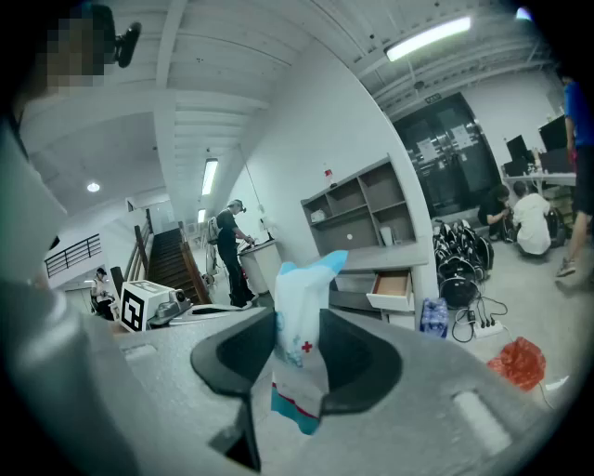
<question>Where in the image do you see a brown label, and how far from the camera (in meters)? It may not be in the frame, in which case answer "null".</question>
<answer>null</answer>
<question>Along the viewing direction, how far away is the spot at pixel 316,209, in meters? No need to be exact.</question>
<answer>1.39m</answer>
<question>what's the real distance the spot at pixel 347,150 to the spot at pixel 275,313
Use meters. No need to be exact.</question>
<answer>1.26m</answer>
